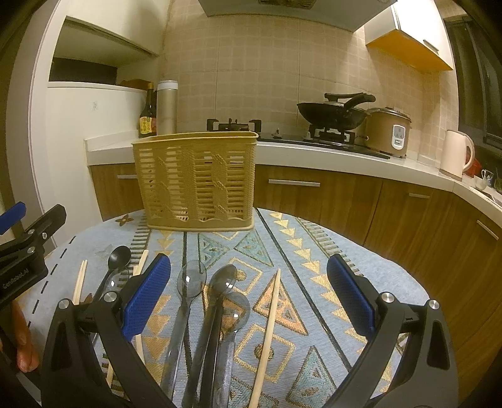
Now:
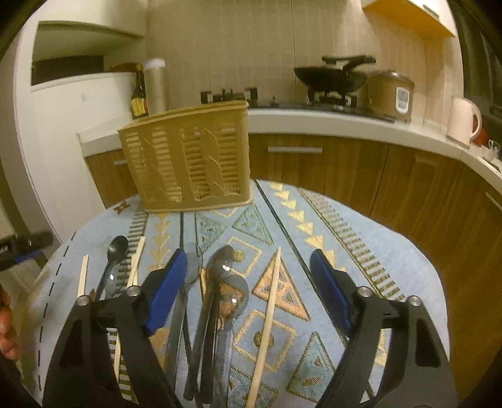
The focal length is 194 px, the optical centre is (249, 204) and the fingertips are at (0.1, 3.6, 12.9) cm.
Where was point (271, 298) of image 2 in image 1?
[271, 314]
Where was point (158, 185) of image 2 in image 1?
[164, 202]
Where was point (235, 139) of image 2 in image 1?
[243, 167]
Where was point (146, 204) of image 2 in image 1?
[150, 220]
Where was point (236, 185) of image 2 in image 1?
[239, 211]
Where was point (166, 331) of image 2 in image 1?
[165, 341]
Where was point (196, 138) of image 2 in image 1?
[205, 162]
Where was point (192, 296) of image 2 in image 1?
[194, 309]
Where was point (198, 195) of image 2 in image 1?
[202, 217]
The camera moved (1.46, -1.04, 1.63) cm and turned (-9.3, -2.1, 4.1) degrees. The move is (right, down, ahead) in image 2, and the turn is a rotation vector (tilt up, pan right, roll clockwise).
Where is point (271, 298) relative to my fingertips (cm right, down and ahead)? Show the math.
Same point in image 1: (271, 314)
Lens distortion: too large to triangulate
Depth by eye ≈ 17.1 cm
Right of the camera ≈ 2.1 cm
Down from the camera ≈ 9.1 cm
From the fingertips = (right, down, depth) - fingertips = (2.1, 9.1, 17.1) - (0.1, 3.6, 12.9) = (2.0, 5.5, 4.2) cm
Between the fingers? no
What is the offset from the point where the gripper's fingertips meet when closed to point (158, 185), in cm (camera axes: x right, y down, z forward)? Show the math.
Same point in image 1: (164, 202)
Lens distortion: too large to triangulate
Depth by eye ≈ 26.6 cm
Right of the camera ≈ -13.7 cm
Down from the camera ≈ -3.0 cm
From the fingertips = (right, down, depth) - fingertips = (-13.7, -3.0, 26.6) - (0.1, 3.6, 12.9) = (-13.8, -6.6, 13.7) cm
Between the fingers? no
